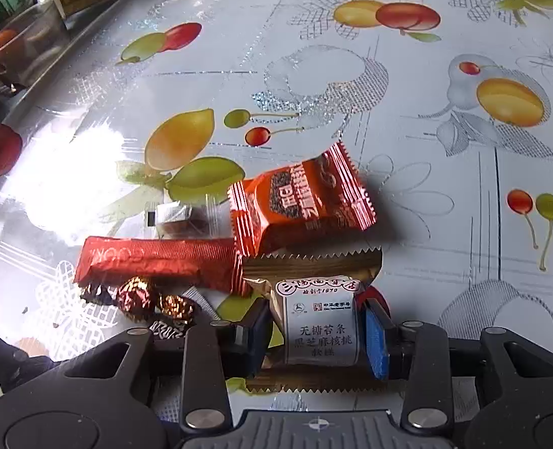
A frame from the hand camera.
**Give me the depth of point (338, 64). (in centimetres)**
About 27.0cm from the camera.

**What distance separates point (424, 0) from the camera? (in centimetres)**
It's roughly 30.4cm from the lens.

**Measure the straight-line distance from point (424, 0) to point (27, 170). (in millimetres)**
Best guess: 409mm.

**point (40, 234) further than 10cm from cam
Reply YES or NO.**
YES

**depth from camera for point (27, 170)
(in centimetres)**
It's 28.2cm away.

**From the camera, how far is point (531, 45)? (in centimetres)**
The depth is 24.7cm.

